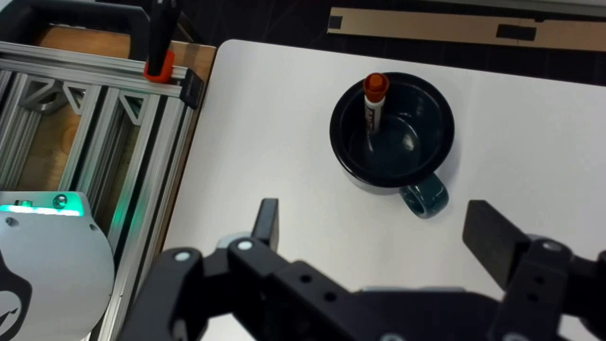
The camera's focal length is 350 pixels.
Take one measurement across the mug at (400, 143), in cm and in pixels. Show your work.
Real size ≈ 9.9 cm
Edges: (330, 138), (450, 148)
Size in the image = sqrt((450 - 330)^2 + (148 - 138)^2) = 120 px
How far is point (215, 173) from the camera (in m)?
0.409
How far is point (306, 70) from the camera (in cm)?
41.7
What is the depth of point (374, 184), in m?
0.290
